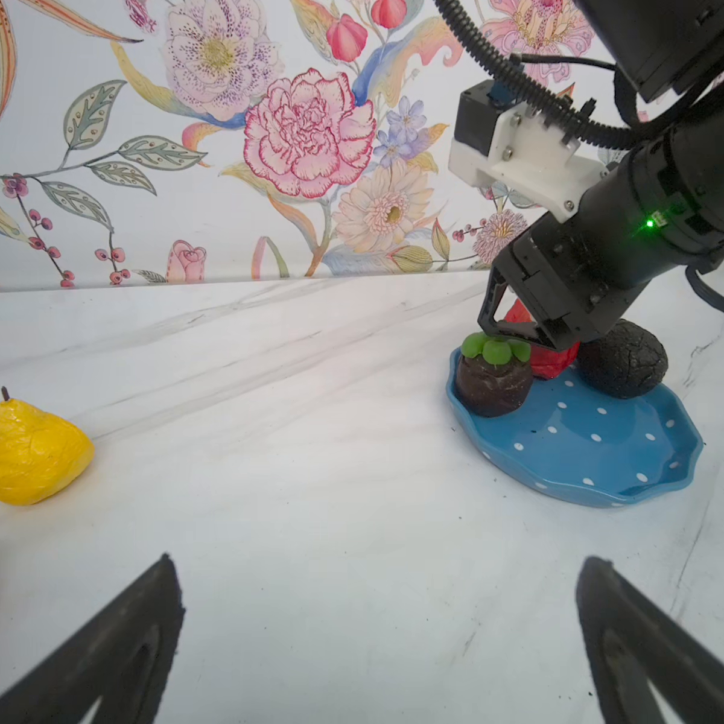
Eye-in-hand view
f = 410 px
How far forward is the yellow fruit, measured from the fingertips along where the gripper points? No need to be exact.
Answer:
Roughly 123mm.
Left or right of the claw is the blue dotted fruit bowl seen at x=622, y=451?
Answer:
Going by the photo, right.
Please say distance from gripper finger tip until the dark avocado. No need to be exact.
Answer:
I'd put it at 306mm.
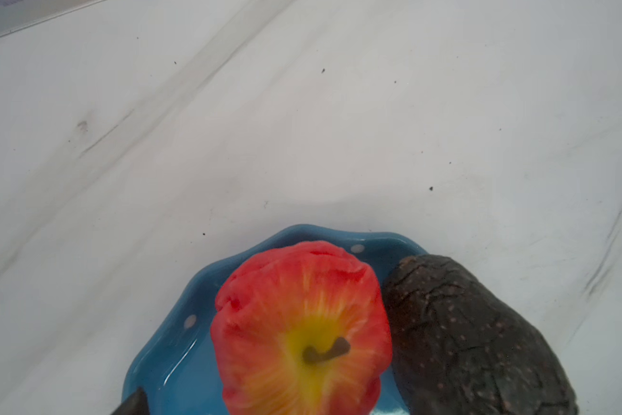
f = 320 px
How far forward is the dark brown avocado seen at x=483, y=360, measured from the fingertips along where the gripper points? No need to be exact.
Answer:
Roughly 14mm.
Left or right of the claw is the dark brown avocado seen at x=483, y=360?
Answer:
Going by the photo, right.
Please say distance from gripper finger tip until the red apple seen at x=299, y=345. No need to be exact.
Answer:
I'd put it at 18mm.
